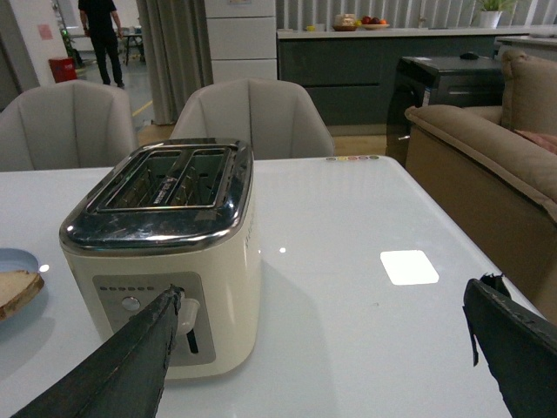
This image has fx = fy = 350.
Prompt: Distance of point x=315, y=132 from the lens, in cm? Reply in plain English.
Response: Point x=315, y=132 lies at roughly 100.5 cm from the camera.

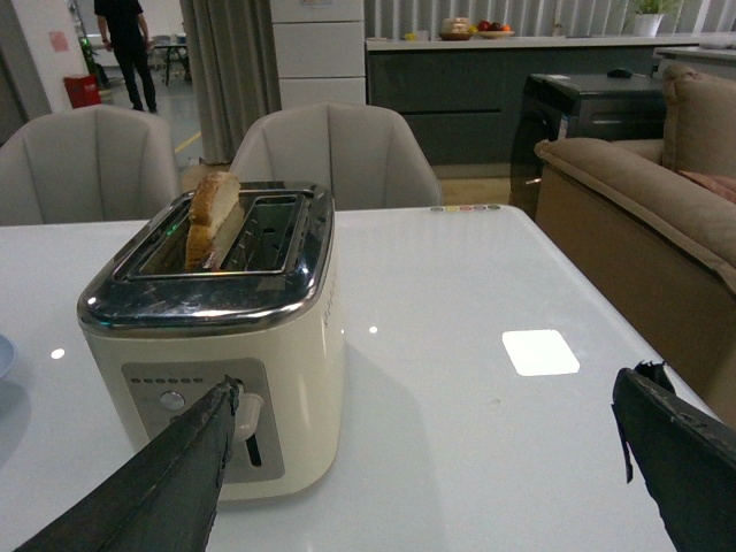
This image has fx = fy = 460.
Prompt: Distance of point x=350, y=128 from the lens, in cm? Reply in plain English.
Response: Point x=350, y=128 lies at roughly 105.8 cm from the camera.

